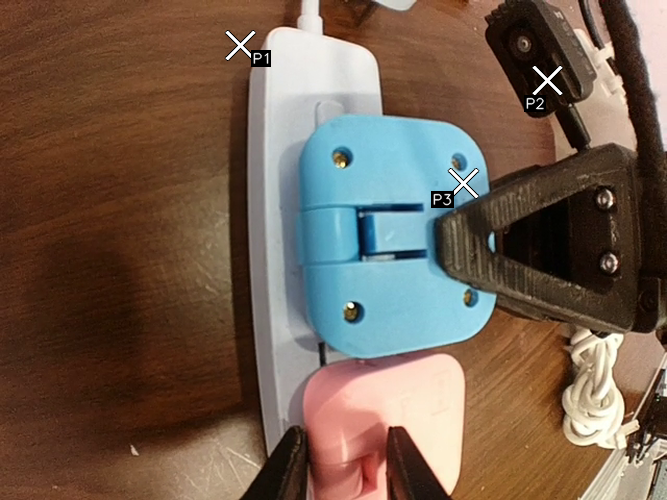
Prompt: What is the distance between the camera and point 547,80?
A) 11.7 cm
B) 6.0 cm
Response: A

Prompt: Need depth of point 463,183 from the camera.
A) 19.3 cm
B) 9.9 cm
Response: B

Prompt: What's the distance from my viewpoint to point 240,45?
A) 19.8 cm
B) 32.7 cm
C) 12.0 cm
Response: C

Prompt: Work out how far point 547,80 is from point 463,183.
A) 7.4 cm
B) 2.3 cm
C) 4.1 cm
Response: A

